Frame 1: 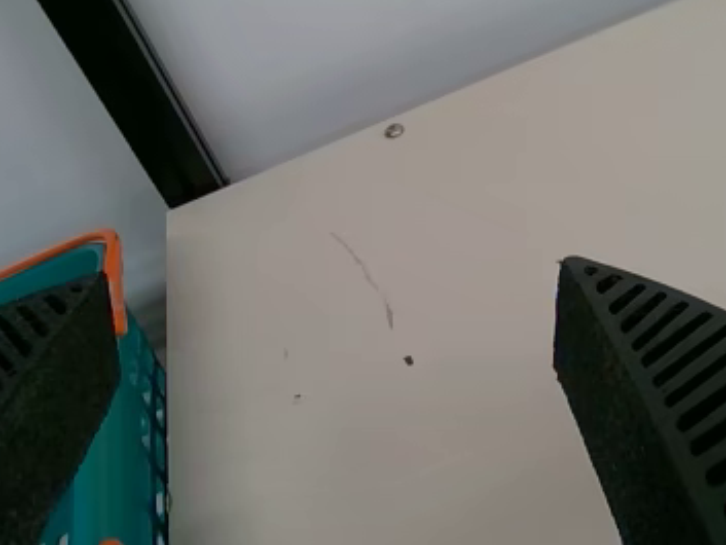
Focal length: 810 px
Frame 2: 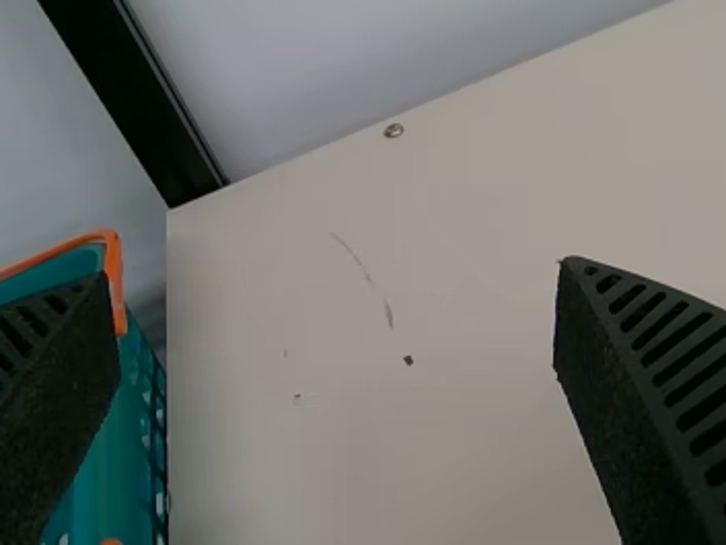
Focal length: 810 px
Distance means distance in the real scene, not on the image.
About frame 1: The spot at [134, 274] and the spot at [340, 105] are 19.7cm apart.
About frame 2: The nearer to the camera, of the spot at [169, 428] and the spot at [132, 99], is the spot at [169, 428].
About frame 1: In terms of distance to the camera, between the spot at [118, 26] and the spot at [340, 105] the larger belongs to the spot at [340, 105].
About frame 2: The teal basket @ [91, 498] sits 30.3cm from the camera.
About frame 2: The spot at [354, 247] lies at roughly 46.2cm from the camera.
